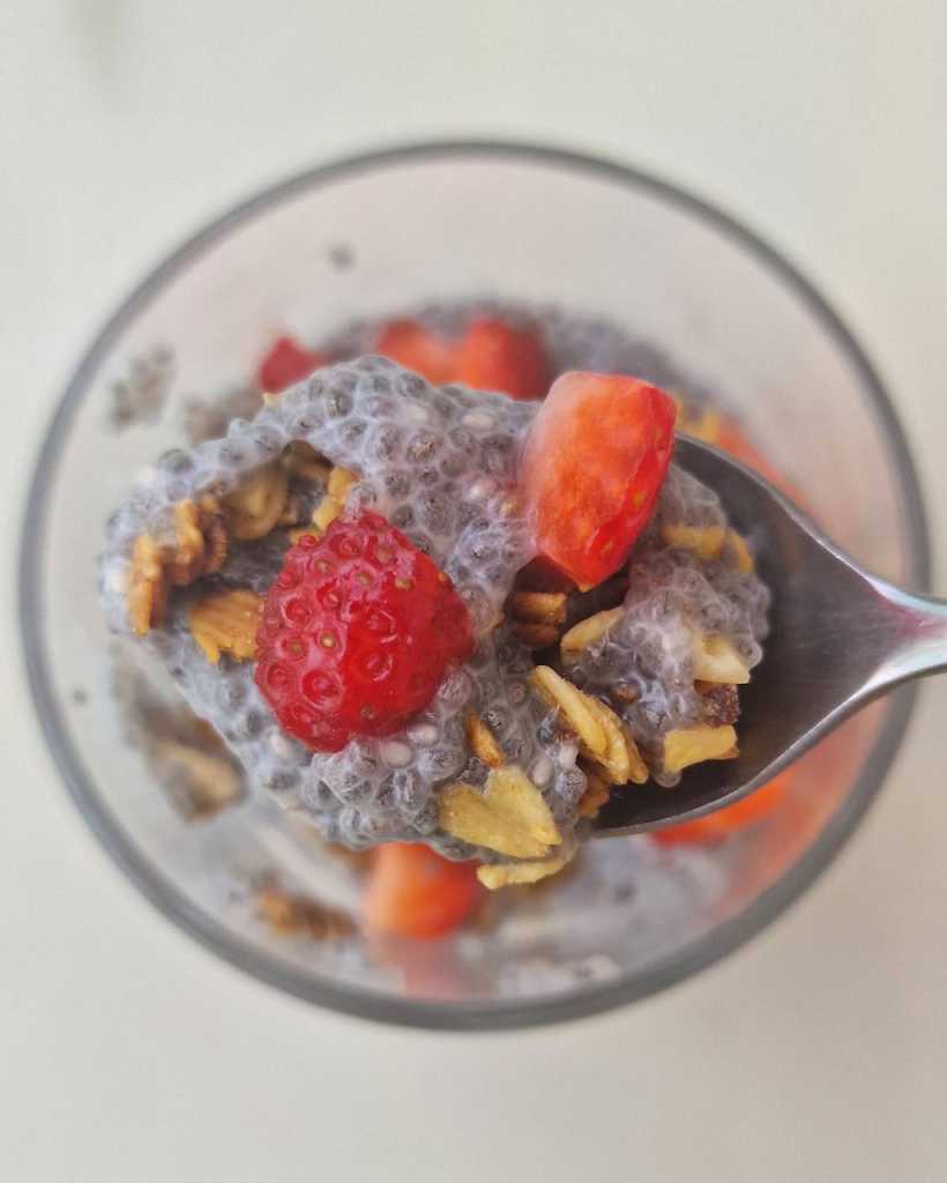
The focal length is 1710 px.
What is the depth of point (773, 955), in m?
0.165
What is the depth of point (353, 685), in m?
0.108
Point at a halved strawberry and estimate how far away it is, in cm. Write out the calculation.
Location: (596, 470)
Edges: (569, 577), (617, 376)
Span in the image = √((617 - 569)² + (577 - 376)²) = 207 px
Physical span ≈ 1.4 cm
Distance from the camera = focal length × physical span / span in the image = 1710 × 1.4 / 207 = 11.6 cm
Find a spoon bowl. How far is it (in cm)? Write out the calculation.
Location: (800, 649)
Edges: (698, 817), (840, 550)
Span in the image = √((840 - 698)² + (817 - 550)²) = 302 px
Physical span ≈ 2.3 cm
Distance from the camera = focal length × physical span / span in the image = 1710 × 2.3 / 302 = 13.0 cm
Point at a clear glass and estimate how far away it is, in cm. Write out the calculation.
Location: (383, 273)
Edges: (397, 1018), (517, 151)
Span in the image = √((517 - 397)² + (1018 - 151)²) = 875 px
Physical span ≈ 8.0 cm
Distance from the camera = focal length × physical span / span in the image = 1710 × 8.0 / 875 = 15.6 cm
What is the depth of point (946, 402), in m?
0.168
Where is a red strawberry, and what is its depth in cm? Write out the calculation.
Location: (357, 634)
Edges: (303, 741), (404, 537)
Span in the image = √((404 - 303)² + (741 - 537)²) = 228 px
Physical span ≈ 1.5 cm
Distance from the camera = focal length × physical span / span in the image = 1710 × 1.5 / 228 = 11.2 cm
